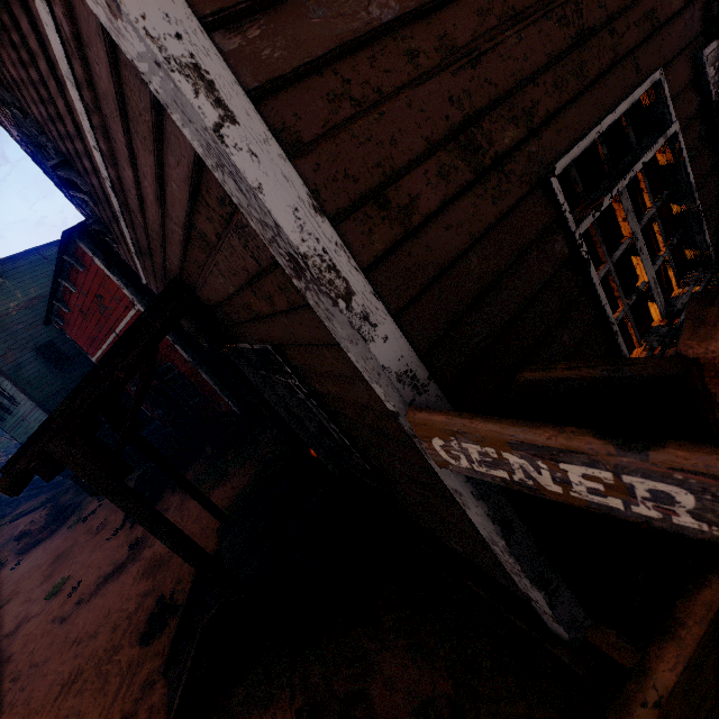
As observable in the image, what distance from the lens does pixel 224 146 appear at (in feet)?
3.59

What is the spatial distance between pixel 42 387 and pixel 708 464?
22.4 metres

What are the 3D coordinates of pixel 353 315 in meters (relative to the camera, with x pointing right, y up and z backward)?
(-0.02, 0.16, -1.32)

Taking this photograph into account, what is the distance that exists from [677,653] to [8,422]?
2804 cm

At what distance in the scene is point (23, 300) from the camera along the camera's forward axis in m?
17.2

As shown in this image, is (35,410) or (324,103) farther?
(35,410)

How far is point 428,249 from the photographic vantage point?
151cm

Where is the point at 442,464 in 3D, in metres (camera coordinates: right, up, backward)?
(0.28, -0.35, -1.21)

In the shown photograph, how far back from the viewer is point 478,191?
1630 mm

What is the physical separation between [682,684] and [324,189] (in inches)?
60.7

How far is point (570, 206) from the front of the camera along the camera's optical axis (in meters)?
5.00

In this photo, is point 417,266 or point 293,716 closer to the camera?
point 417,266

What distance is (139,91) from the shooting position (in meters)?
1.29

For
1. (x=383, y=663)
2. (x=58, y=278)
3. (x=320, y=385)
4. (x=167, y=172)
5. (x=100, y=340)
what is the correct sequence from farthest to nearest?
1. (x=100, y=340)
2. (x=58, y=278)
3. (x=383, y=663)
4. (x=320, y=385)
5. (x=167, y=172)

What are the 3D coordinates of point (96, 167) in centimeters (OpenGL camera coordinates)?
(-216, 157, -295)

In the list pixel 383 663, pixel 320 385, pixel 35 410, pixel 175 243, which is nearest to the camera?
pixel 320 385

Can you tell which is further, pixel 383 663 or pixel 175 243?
pixel 383 663

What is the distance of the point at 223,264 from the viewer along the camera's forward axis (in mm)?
2051

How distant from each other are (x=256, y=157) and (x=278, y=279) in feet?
1.78

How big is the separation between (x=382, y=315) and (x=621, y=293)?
186cm

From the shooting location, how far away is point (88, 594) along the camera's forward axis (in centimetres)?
922

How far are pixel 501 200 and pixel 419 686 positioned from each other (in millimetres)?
4142

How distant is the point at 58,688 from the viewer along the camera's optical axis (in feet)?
21.9
